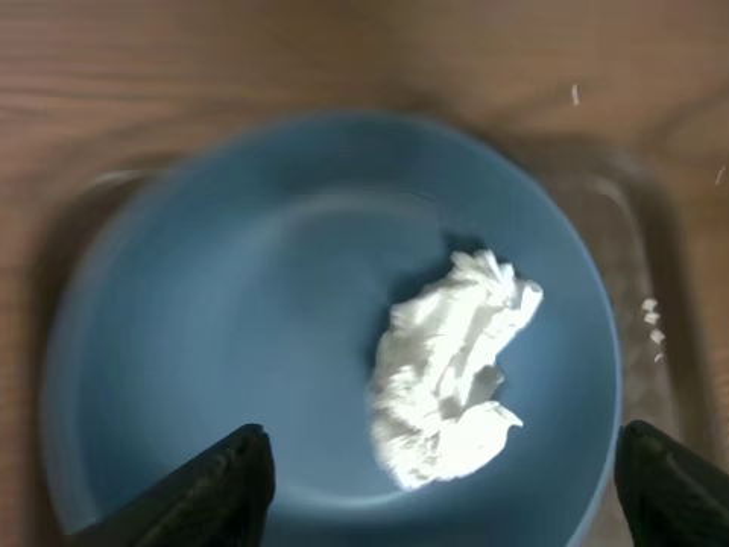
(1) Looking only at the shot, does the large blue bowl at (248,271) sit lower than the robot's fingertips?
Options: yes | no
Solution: no
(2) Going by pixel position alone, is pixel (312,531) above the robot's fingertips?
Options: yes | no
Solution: no
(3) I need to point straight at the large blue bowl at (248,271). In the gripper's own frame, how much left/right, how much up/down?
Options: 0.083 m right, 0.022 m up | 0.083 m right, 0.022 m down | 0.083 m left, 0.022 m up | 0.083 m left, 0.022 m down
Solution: 0.083 m left, 0.022 m down
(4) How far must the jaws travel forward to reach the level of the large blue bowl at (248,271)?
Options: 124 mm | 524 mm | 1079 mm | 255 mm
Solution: 124 mm
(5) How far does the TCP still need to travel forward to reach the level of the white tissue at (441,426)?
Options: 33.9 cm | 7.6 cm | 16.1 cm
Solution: 7.6 cm
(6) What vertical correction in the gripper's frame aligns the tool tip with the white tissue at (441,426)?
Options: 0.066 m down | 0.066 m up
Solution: 0.066 m down
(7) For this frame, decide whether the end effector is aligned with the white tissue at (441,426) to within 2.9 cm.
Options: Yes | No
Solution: No
